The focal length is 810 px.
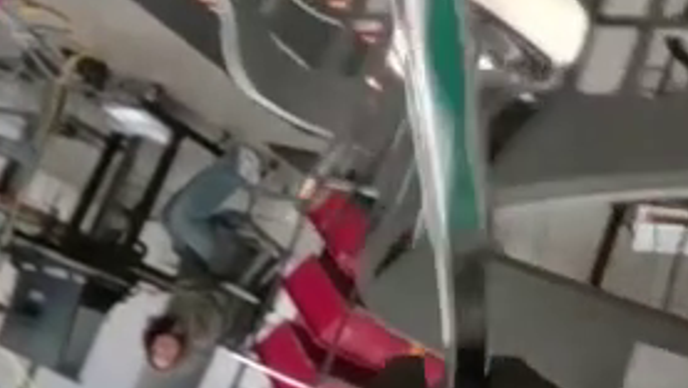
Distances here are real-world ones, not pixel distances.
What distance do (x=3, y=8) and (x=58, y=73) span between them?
0.496m

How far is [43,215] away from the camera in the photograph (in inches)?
159.54

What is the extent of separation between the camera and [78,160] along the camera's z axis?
13.495 feet

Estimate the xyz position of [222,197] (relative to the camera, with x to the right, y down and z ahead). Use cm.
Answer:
(-59.2, 2.4, 402.9)

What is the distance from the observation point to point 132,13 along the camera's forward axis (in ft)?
10.026

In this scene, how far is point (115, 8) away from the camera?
122.00 inches

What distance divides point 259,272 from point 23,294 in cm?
110.6

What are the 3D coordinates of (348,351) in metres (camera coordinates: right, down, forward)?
(0.027, 0.696, 3.512)

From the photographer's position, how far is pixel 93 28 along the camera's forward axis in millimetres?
3444

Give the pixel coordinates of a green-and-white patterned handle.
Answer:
(418,16)

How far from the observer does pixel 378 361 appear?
3581 millimetres

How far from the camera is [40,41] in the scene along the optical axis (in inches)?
156.83

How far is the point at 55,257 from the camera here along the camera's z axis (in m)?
3.789
